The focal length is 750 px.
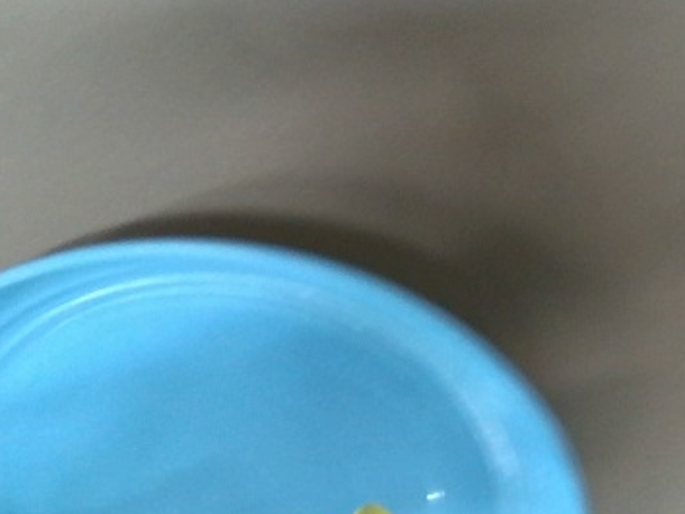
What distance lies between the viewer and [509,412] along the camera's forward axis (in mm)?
181

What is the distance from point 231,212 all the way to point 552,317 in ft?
0.281

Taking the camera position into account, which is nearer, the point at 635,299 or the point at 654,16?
the point at 654,16

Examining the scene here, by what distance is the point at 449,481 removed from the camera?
207 mm

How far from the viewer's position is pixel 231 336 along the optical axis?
0.194 m

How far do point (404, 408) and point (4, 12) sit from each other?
0.130 meters

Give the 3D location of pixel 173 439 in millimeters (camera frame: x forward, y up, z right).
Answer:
(209, -51, -46)

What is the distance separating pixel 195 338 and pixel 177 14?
0.077 meters

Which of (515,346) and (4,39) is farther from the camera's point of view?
(515,346)

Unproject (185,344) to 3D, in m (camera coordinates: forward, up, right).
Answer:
(0.196, -0.023, -0.040)

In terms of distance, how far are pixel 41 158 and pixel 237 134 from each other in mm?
46

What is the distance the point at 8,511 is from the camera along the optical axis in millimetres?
220

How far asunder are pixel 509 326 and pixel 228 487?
0.093m

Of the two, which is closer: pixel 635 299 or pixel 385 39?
pixel 385 39

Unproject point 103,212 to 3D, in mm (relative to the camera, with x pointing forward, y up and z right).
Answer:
(188, 10, -57)

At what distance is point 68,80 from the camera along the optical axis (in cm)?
17.7

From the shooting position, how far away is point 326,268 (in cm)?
16.2

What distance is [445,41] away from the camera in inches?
6.63

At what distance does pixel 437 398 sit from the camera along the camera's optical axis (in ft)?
0.635

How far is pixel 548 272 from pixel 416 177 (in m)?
0.042

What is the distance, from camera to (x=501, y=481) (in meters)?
0.201
